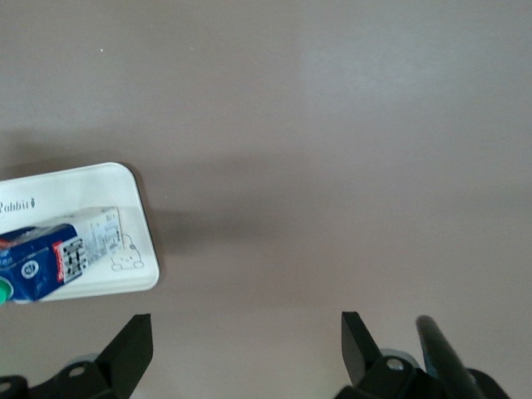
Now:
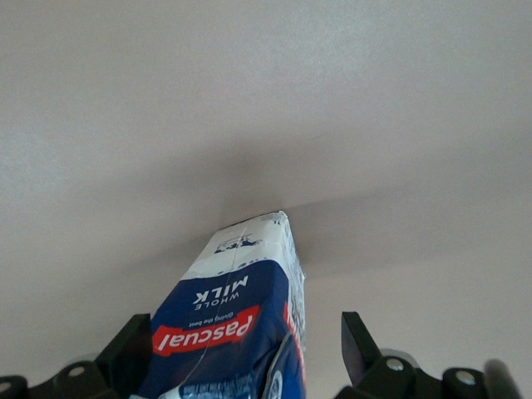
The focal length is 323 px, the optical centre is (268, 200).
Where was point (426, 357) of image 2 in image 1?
[507, 314]
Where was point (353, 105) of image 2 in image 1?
[515, 133]
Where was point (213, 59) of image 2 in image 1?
[438, 84]
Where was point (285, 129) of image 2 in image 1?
[467, 138]
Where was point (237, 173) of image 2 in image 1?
[426, 159]
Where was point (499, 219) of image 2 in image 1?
out of view
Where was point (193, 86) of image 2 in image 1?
[419, 98]
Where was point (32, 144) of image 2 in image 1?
[299, 108]
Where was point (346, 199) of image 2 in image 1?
[490, 191]
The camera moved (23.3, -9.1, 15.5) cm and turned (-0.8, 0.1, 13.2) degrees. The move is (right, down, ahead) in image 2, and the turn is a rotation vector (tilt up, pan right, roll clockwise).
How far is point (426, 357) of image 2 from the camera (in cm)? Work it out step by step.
Same point in image 1: (507, 314)
Lens distortion: small
Without the rotation = (507, 314) rotated by (0.8, -0.1, -13.2) degrees = (524, 252)
Disparity in y = 252 - 357 = -105 px
Pixels from centre = 252 - 200 = 52 px
Depth = (focal length × move down - pixels from centre × move ahead) / disparity = (323 × (-9.1) - 52 × 15.5) / (-105) = (-2939.3 - 806) / (-105) = -3745.3 / (-105) = 35.7 cm
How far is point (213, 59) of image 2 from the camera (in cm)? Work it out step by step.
Same point in image 1: (438, 84)
Lens distortion: small
Without the rotation = (438, 84) rotated by (0.8, -0.1, -13.2) degrees = (407, 43)
Disparity in x = 407 - 213 = 194 px
Pixels from centre = 407 - 268 = 139 px
Depth = (focal length × move right - pixels from centre × move ahead) / disparity = (323 × 23.3 - 139 × 15.5) / 194 = (7525.9 - 2154.5) / 194 = 5371.4 / 194 = 27.7 cm
